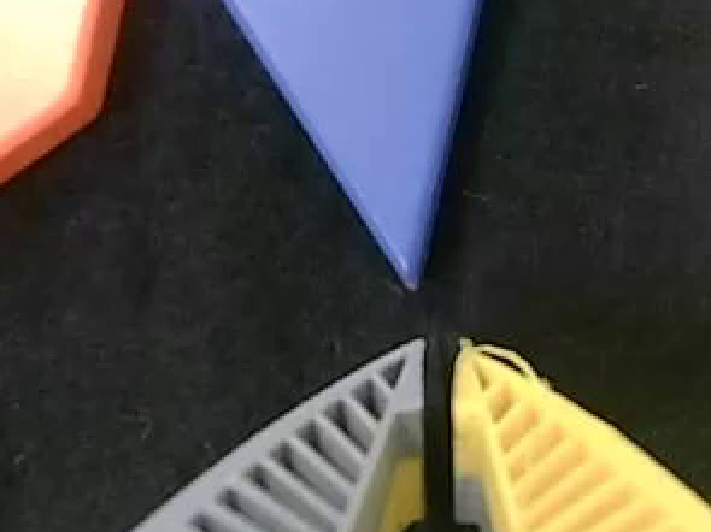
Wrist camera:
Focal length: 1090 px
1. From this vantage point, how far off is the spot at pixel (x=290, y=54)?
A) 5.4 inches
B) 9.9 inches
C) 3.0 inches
A
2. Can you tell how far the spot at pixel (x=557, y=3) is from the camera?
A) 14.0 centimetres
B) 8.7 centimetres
A
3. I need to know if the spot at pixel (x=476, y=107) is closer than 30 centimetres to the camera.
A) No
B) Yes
B
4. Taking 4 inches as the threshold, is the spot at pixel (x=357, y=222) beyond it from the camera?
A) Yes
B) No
A
